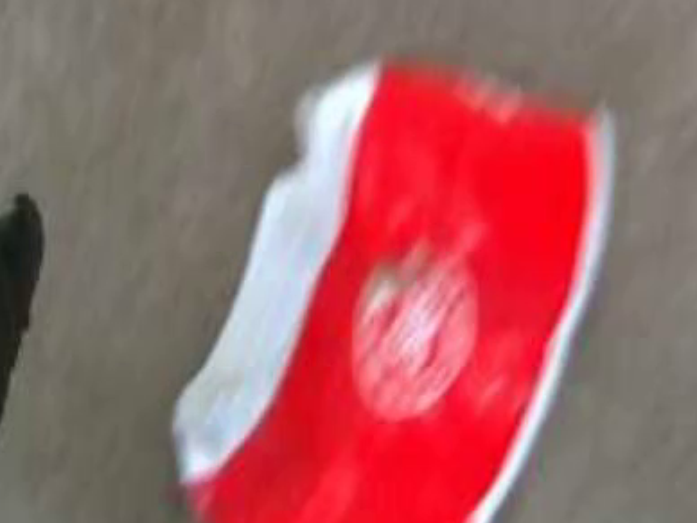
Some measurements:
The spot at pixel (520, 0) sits 31.5 centimeters from the camera.
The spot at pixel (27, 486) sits 30.1 centimeters from the camera.
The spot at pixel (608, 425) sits 30.8 centimeters from the camera.
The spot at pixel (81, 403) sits 30.3 centimeters from the camera.
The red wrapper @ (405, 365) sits 25.3 centimeters from the camera.
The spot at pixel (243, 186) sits 30.9 centimeters from the camera.
